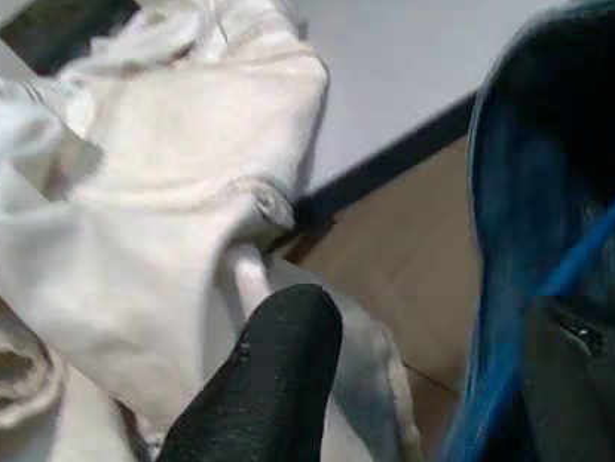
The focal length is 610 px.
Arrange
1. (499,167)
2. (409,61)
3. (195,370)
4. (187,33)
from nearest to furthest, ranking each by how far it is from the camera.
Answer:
(499,167)
(195,370)
(409,61)
(187,33)

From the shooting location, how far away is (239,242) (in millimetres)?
234

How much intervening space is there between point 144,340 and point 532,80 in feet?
0.534

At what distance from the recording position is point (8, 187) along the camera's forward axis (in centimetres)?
26.5

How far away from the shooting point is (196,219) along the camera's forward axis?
0.239 meters

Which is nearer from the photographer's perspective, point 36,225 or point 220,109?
point 36,225

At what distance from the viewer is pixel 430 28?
32.1 cm

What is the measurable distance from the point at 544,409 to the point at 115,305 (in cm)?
18.4

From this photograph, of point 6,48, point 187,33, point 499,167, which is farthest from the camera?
point 6,48

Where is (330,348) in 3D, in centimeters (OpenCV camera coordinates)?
(0.4, 1.8, 9.3)

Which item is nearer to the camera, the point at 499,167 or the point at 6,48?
the point at 499,167

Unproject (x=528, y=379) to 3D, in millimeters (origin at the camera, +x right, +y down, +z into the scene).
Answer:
(33, 22, 86)

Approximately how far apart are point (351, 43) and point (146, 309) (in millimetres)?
221

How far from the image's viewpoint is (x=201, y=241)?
0.230 m

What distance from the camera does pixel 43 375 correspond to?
0.909 feet

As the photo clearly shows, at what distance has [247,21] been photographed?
0.399 metres

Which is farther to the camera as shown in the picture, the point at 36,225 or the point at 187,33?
the point at 187,33

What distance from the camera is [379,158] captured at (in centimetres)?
26.6

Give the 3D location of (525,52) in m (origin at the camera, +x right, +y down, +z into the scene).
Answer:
(0.048, -0.039, 0.130)

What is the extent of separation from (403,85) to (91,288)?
0.548 feet

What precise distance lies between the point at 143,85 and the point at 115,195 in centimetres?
12.0

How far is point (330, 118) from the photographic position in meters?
0.314
